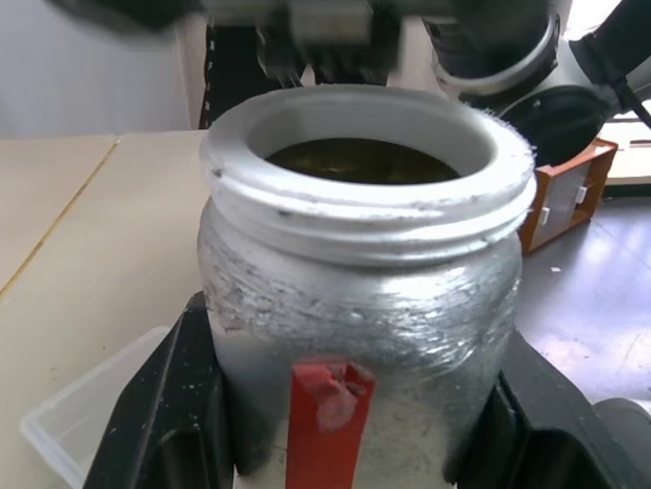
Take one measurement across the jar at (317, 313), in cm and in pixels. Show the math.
Physical size ≈ 3.9 cm
Opposite edges: (208, 311), (512, 317)
Size in the image = √((512 - 208)² + (317 - 311)²) = 304 px
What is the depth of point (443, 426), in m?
0.063
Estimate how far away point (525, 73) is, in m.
0.263
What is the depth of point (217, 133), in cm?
6.1
